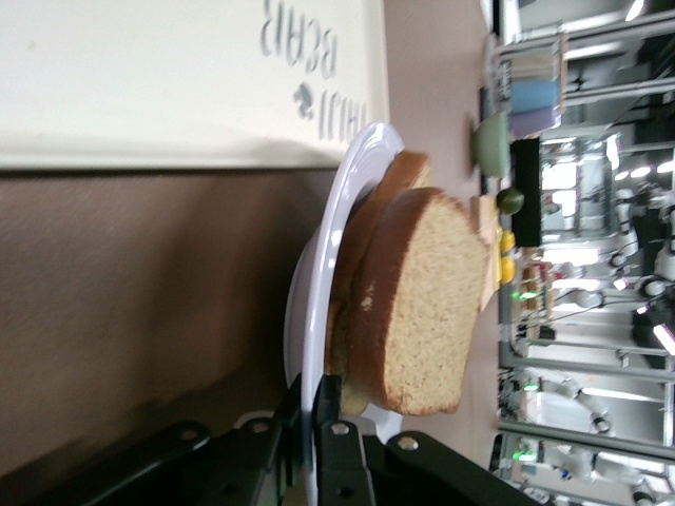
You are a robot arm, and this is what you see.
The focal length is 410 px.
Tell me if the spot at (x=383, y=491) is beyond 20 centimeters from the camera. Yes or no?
no
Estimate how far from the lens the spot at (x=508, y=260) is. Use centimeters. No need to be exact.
110 centimeters
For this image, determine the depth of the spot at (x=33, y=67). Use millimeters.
105 millimeters
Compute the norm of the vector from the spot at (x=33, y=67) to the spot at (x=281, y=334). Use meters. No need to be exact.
0.14 meters
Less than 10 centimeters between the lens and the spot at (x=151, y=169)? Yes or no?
no
